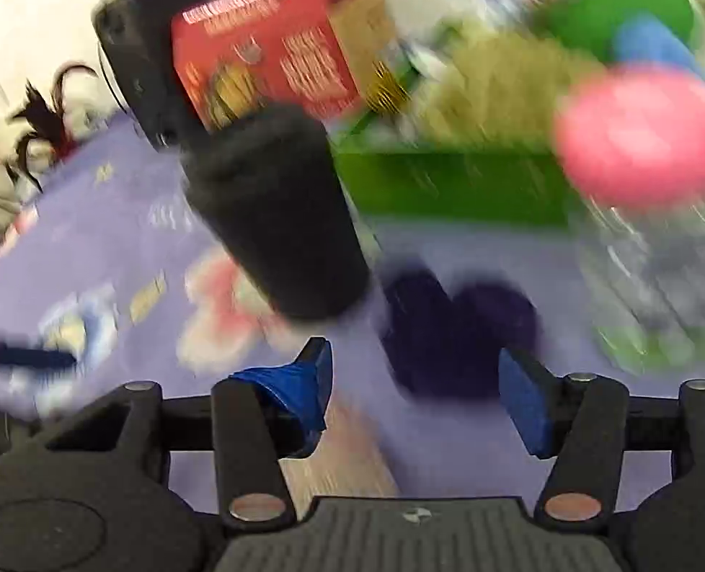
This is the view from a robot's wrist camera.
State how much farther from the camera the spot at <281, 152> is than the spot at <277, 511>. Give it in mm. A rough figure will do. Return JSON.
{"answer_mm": 199}
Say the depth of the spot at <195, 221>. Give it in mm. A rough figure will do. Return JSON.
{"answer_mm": 491}
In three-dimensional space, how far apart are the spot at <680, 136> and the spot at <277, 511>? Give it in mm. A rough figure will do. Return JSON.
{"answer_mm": 157}
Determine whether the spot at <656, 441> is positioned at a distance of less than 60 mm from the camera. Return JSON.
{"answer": false}
